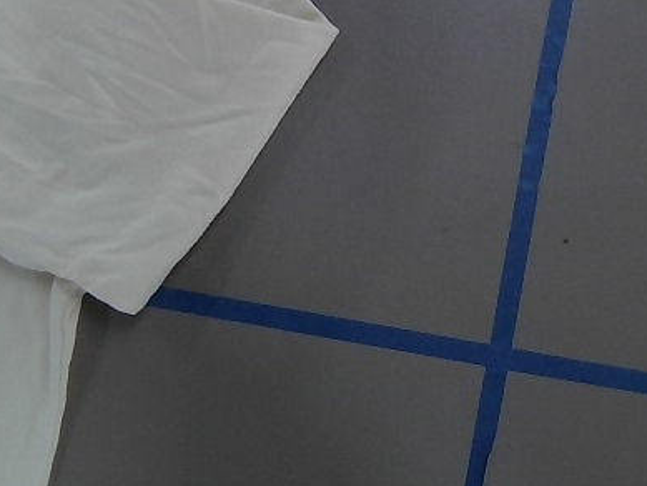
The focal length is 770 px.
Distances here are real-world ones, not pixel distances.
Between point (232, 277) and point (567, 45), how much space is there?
186 mm

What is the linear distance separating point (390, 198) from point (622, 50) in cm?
12.7

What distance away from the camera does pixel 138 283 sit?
331 millimetres

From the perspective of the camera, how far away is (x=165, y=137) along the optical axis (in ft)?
1.116

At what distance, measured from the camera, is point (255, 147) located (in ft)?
1.112

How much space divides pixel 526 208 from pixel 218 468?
18.0cm

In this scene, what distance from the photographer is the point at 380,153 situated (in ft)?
1.137

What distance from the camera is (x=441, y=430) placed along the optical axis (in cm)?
35.2

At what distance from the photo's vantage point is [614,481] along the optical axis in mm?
354

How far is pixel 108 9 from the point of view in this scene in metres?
0.339

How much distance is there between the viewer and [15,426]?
0.346 meters

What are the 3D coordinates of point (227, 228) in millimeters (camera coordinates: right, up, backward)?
(-44, 6, -348)

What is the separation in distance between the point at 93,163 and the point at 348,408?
0.516 feet

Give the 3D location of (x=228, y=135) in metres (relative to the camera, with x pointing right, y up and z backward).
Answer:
(-0.042, 0.048, -0.339)

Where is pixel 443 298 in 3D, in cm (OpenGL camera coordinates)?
(5.4, -2.5, -34.9)

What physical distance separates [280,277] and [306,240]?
0.020 metres

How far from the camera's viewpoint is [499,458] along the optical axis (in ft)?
1.158

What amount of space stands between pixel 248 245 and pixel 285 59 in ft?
0.279
